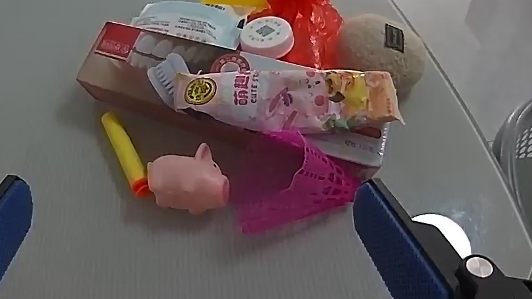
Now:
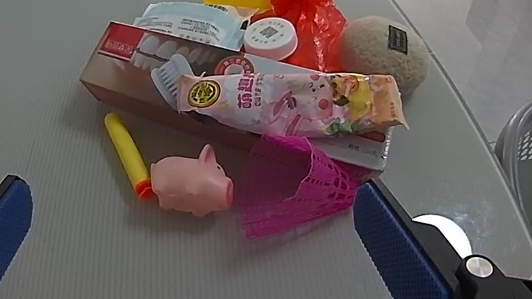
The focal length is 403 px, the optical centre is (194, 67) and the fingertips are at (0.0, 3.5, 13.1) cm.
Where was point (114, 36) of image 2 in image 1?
[111, 36]
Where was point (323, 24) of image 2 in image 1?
[319, 23]
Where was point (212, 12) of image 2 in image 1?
[209, 11]
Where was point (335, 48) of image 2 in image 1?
[332, 46]
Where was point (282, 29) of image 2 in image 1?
[278, 28]
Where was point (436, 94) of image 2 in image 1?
[433, 92]
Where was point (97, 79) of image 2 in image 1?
[94, 78]
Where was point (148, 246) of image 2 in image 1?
[145, 244]
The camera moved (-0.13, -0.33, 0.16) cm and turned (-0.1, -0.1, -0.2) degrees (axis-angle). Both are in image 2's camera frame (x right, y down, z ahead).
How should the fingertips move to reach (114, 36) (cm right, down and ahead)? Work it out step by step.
Match in image 1: (111, 36)
Lens distortion: small
Corrected for the turn = (111, 36) rotated by (0.1, 0.1, 0.2) degrees = (112, 35)
Parallax in x = 112 - 114 = -2 px, too small to triangulate
Depth ~ 28.5 cm
Right of the camera = (x - centre x) * depth / focal length = (114 - 194) * 28.5 / 403 = -5.7 cm
Down from the camera = (y - centre y) * depth / focal length = (36 - 67) * 28.5 / 403 = -2.2 cm
From the fingertips = (right, down, depth) - fingertips = (-5.7, -2.2, 28.5) - (0.0, 3.5, 13.1) = (-5.7, -5.7, 15.4) cm
Between the fingers? no
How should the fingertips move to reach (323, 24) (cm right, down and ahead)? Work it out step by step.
Match in image 1: (319, 23)
Lens distortion: small
Corrected for the turn = (319, 23) rotated by (0.1, 0.1, 0.2) degrees = (320, 23)
Parallax in x = 320 - 323 = -3 px, too small to triangulate
Depth ~ 29.4 cm
Right of the camera ~ 9.8 cm
Down from the camera ~ -3.3 cm
From the fingertips = (right, down, depth) - fingertips = (9.8, -3.3, 29.4) - (0.0, 3.5, 13.1) = (9.8, -6.8, 16.3) cm
Between the fingers? no
